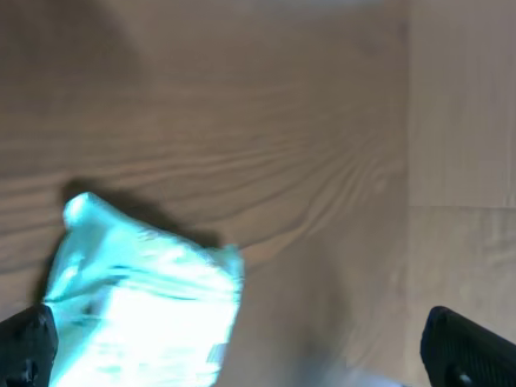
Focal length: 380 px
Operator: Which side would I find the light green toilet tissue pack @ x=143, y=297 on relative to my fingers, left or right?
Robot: left
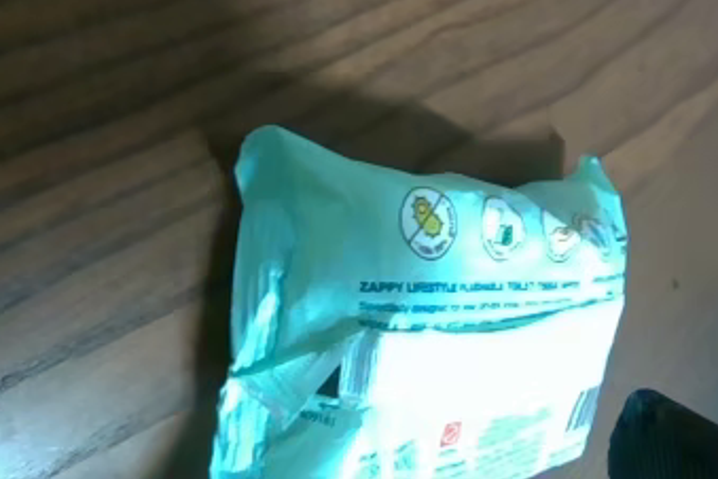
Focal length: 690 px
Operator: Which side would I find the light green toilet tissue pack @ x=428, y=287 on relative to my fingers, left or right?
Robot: right
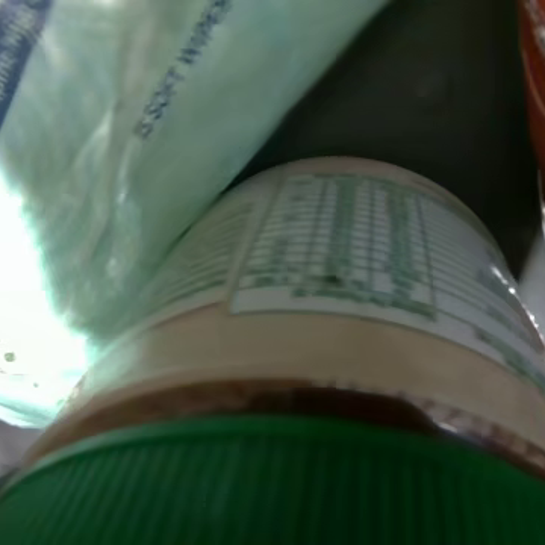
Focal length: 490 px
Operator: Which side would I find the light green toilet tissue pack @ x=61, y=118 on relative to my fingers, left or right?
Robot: left
